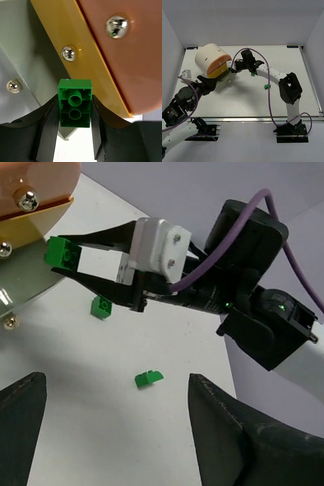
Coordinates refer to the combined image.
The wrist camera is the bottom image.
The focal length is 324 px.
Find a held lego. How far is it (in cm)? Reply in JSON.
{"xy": [61, 251], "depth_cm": 35.6}
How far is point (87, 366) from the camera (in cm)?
55.8
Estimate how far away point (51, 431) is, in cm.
47.3
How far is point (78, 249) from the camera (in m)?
0.37
